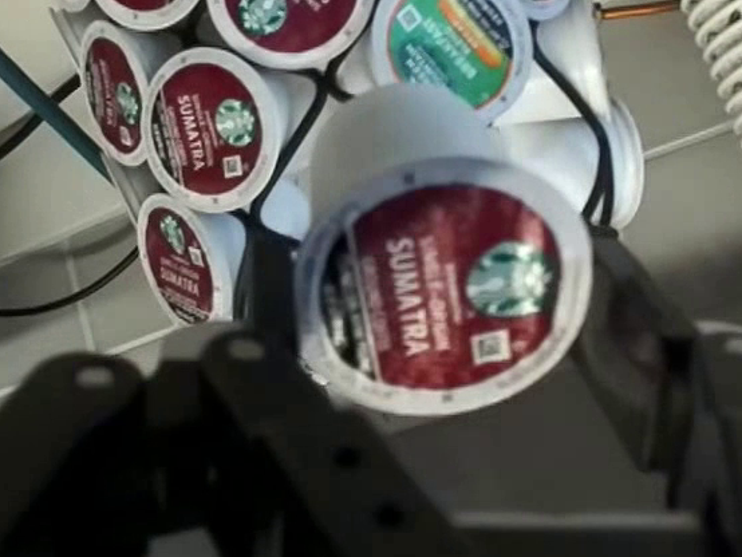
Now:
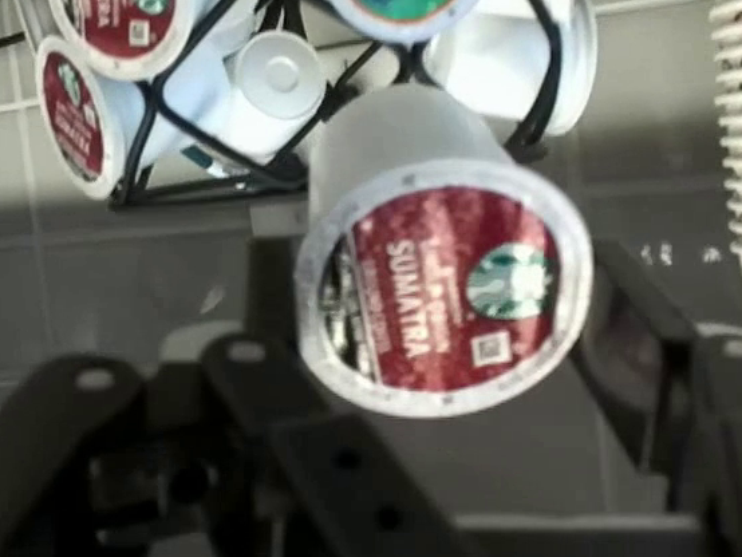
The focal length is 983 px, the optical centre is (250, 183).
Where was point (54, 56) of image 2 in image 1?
[155, 214]
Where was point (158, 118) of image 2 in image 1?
[259, 241]
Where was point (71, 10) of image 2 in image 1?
[169, 163]
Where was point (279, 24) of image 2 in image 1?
hidden
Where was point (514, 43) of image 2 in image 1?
[564, 143]
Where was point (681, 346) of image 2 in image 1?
on the gripper
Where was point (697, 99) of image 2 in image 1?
out of view
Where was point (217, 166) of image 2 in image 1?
hidden
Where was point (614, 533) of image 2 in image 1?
on the gripper
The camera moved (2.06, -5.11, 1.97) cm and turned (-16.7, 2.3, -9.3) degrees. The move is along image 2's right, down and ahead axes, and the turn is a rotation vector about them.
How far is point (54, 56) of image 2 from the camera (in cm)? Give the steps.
Same point in image 1: (155, 214)
Lens distortion: small
With the camera's turn undone = (155, 214) rotated by (16.7, -2.3, 9.3) degrees = (131, -98)
Shift in y = -98 - 56 = -154 px
Pixels from centre = -98 - 183 = -281 px
Depth = (focal length × move down - pixels from centre × move ahead) / shift = (983 × (-5.11) - (-281) × 1.97) / (-154) = (-5023.13 - (-553.57)) / (-154) = -4469.56 / (-154) = 29.0 cm
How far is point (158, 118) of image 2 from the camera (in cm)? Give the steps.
Same point in image 1: (259, 241)
Lens distortion: small
With the camera's turn undone = (259, 241) rotated by (16.7, -2.3, 9.3) degrees = (233, -51)
Shift in y = -51 - 118 = -169 px
Pixels from centre = -51 - 183 = -234 px
Depth = (focal length × move down - pixels from centre × move ahead) / shift = (983 × (-5.11) - (-234) × 1.97) / (-169) = (-5023.13 - (-460.98)) / (-169) = -4562.15 / (-169) = 27.0 cm
